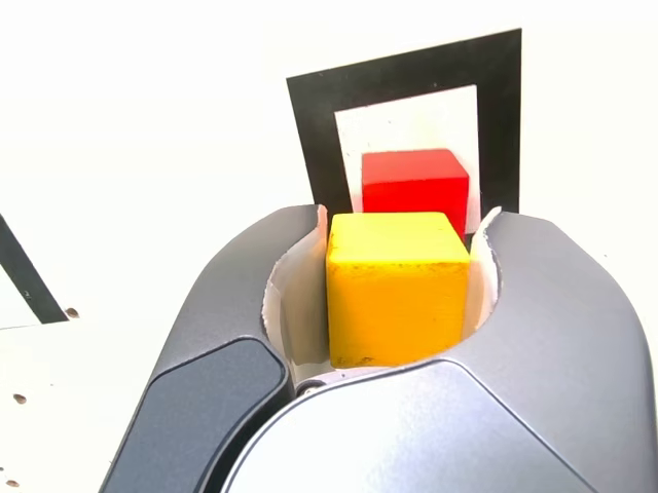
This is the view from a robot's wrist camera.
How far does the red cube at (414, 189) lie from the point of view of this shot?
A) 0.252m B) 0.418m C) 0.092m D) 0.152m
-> D
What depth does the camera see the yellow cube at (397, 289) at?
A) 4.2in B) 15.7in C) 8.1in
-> A
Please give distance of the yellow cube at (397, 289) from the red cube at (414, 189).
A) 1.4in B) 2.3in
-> B
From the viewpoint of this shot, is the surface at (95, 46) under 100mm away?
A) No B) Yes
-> A
